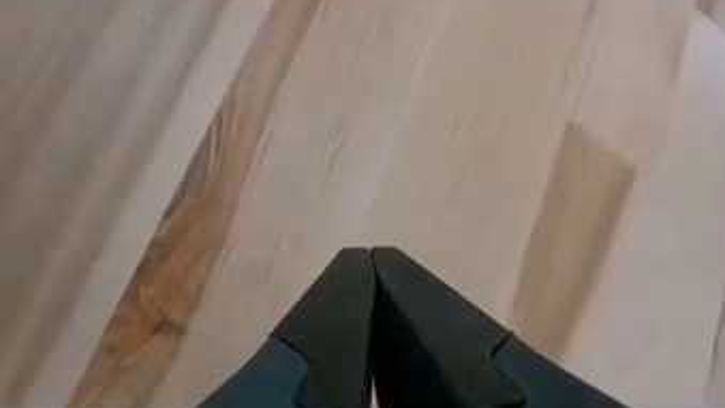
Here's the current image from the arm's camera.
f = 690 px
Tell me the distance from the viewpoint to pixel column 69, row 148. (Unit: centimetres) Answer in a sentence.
From the viewpoint of this photo, pixel column 69, row 148 is 13.7 cm away.
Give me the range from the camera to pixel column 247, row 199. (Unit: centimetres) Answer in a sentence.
The depth of pixel column 247, row 199 is 15.6 cm.
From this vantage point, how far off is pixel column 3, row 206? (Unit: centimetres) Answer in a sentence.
The depth of pixel column 3, row 206 is 13.0 cm.
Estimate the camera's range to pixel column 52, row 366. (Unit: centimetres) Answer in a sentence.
From the viewpoint of this photo, pixel column 52, row 366 is 13.3 cm away.
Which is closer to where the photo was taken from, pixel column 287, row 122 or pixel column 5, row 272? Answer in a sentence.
When pixel column 287, row 122 and pixel column 5, row 272 are compared by distance to the camera, the closer is pixel column 5, row 272.
